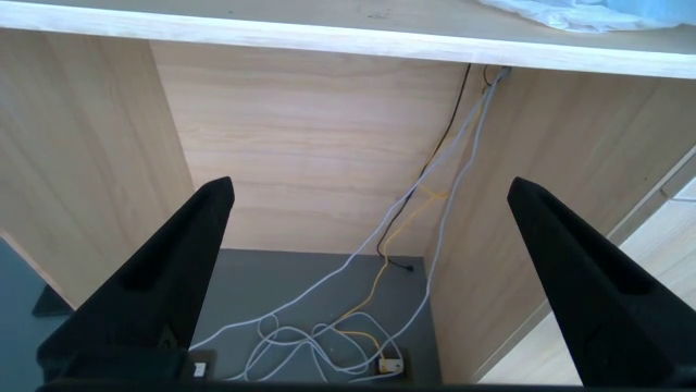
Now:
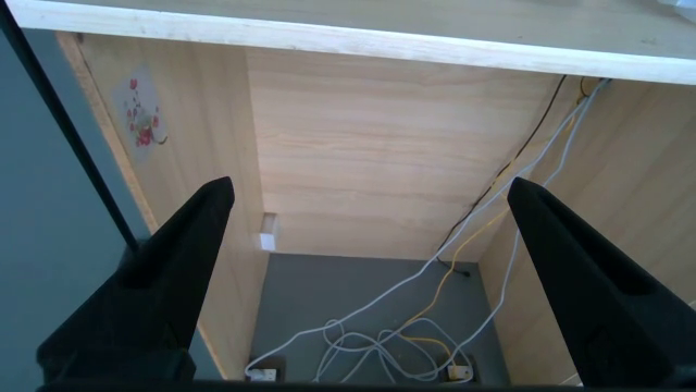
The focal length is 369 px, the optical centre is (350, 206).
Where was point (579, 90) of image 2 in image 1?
[483, 80]
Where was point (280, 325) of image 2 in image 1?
[215, 317]
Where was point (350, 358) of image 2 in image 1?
[281, 352]
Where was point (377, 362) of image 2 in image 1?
[308, 355]
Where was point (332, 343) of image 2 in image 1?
[264, 337]
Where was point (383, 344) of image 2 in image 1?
[315, 338]
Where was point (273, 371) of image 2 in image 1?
[202, 365]
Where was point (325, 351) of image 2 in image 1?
[256, 344]
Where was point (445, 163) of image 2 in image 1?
[369, 156]
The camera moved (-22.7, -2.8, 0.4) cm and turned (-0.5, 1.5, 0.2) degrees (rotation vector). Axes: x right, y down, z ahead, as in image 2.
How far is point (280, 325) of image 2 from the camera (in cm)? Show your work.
Match in image 1: (215, 317)
Lens distortion: small
Corrected for the turn = (215, 317) rotated by (0.5, -1.5, -0.2) degrees = (205, 315)
Parallax in x = 205 - 280 = -75 px
Pixels from centre = 205 - 350 = -145 px
Depth = (focal length × move right - pixels from centre × move ahead) / parallax = (369 × (-22.7) - (-145) × 0.4) / (-75) = (-8376.3 - (-58)) / (-75) = -8318.3 / (-75) = 110.9 cm
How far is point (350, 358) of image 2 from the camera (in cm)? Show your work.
Match in image 1: (281, 352)
Lens distortion: small
Corrected for the turn = (281, 352) rotated by (0.5, -1.5, -0.2) degrees = (272, 349)
Parallax in x = 272 - 350 = -78 px
Pixels from centre = 272 - 350 = -78 px
Depth = (focal length × move right - pixels from centre × move ahead) / parallax = (369 × (-22.7) - (-78) × 0.4) / (-78) = (-8376.3 - (-31.2)) / (-78) = -8345.1 / (-78) = 107.0 cm
